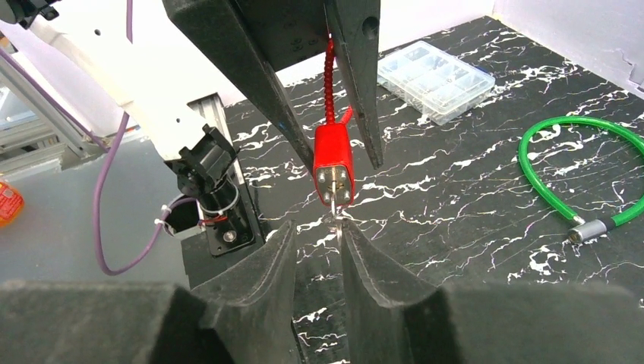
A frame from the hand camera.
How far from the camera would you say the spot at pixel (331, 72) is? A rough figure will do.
Somewhere near 0.20 meters.
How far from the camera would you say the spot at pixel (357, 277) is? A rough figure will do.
Somewhere near 0.09 meters.
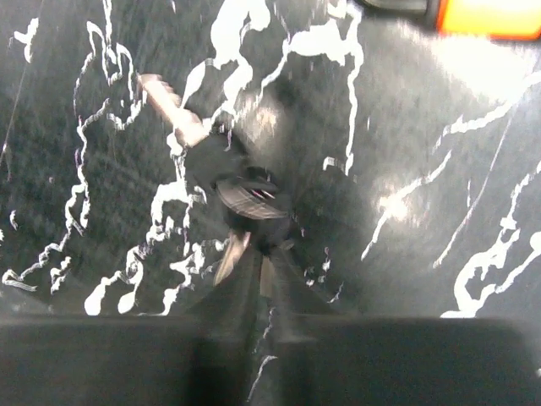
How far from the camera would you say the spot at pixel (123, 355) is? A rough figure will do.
Somewhere near 0.03 meters.
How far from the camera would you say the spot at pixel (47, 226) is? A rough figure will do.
Somewhere near 0.18 meters.
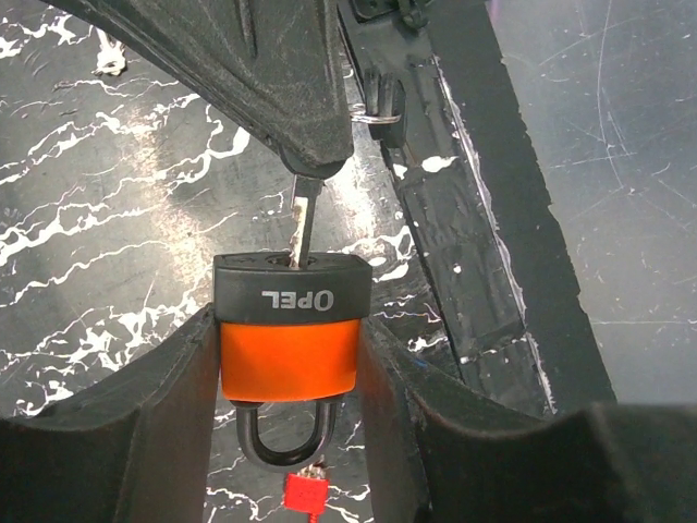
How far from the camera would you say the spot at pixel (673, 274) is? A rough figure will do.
Somewhere near 0.44 meters.
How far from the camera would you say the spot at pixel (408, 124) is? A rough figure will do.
Somewhere near 0.40 meters.
